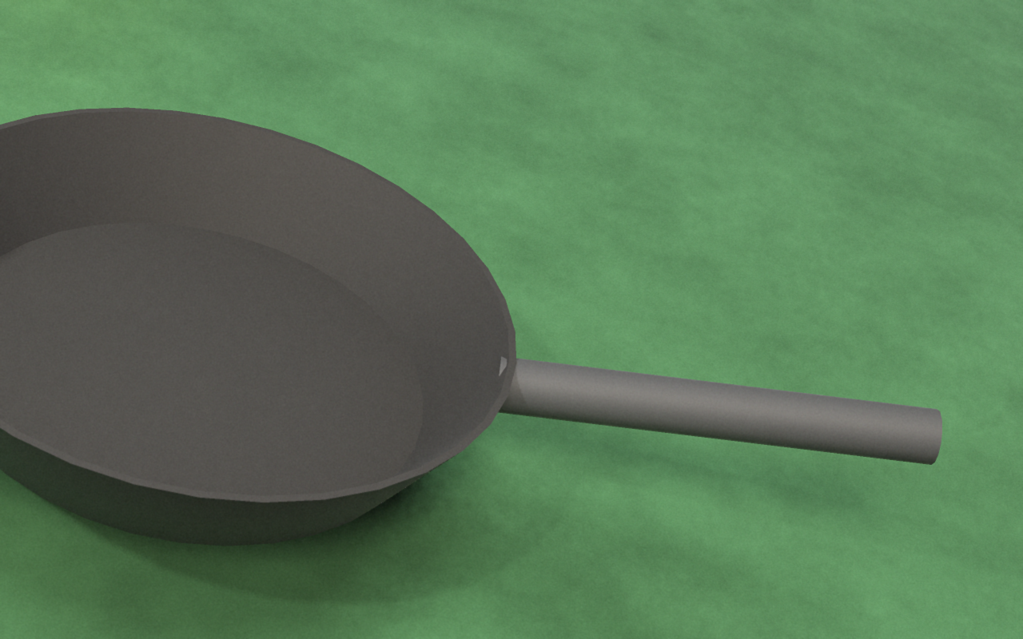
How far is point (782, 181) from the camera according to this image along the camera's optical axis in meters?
0.926

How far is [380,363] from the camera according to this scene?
67.8 cm

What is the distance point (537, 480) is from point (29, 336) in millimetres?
204

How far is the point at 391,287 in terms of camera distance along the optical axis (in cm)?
70.5

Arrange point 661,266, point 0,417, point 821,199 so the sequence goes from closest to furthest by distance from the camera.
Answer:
point 0,417
point 661,266
point 821,199

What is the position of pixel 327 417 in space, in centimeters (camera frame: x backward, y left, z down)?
(-64.1, 7.2, 3.8)

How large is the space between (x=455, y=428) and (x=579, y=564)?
0.070m

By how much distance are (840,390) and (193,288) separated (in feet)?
0.997

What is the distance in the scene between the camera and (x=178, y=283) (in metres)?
0.682

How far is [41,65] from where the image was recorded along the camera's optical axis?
2.603 ft

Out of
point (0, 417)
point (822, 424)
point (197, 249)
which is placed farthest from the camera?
point (197, 249)

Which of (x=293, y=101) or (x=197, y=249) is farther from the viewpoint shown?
(x=293, y=101)

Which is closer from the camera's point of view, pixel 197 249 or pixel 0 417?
pixel 0 417

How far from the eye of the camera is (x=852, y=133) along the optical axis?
1005 mm

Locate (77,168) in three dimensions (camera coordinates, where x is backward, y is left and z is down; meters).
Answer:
(-0.688, 0.182, -0.063)

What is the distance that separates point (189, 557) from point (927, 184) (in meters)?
0.569

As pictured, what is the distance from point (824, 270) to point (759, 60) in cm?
24.0

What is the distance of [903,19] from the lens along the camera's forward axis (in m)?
1.188

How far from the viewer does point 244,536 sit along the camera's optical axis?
568 millimetres

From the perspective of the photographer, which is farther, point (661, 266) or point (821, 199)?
point (821, 199)

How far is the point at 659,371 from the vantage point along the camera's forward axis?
0.741 meters

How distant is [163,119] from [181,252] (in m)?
0.058

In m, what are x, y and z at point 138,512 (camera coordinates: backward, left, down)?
(-0.547, 0.124, 0.064)
